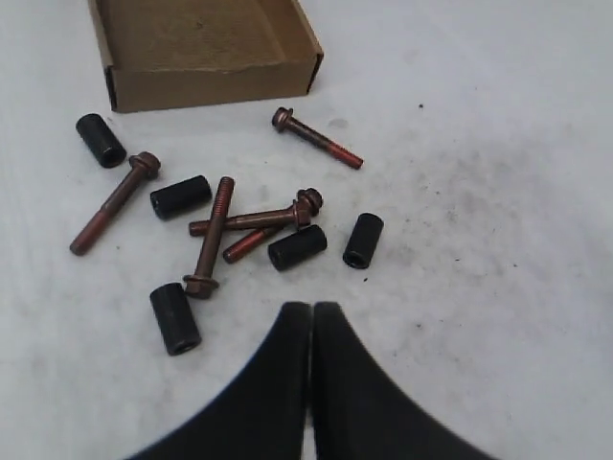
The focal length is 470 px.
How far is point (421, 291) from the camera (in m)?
0.298
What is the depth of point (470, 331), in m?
0.288
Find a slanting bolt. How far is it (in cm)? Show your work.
Location: (114, 202)
Opposite edges: (69, 247), (153, 155)
Span in pixels = sqrt((153 - 69)^2 + (247 - 155)^2) = 125 px
Actual span: about 7.3 cm
Distance = focal length * actual span / span in pixels = 470 * 7.3 / 125 = 27.4 cm
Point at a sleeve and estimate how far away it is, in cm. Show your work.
Location: (173, 318)
Opposite edges: (163, 286), (186, 351)
Span in pixels = sqrt((186 - 163)^2 + (351 - 286)^2) = 69 px
Actual span: about 3.6 cm
Distance = focal length * actual span / span in pixels = 470 * 3.6 / 69 = 24.5 cm
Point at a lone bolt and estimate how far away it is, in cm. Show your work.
Location: (316, 137)
Opposite edges: (275, 113), (353, 169)
Span in pixels = sqrt((353 - 275)^2 + (169 - 113)^2) = 96 px
Actual span: about 7.0 cm
Distance = focal length * actual span / span in pixels = 470 * 7.0 / 96 = 34.3 cm
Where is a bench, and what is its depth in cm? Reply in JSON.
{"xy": [498, 191], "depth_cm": 36.1}
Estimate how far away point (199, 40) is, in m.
0.390
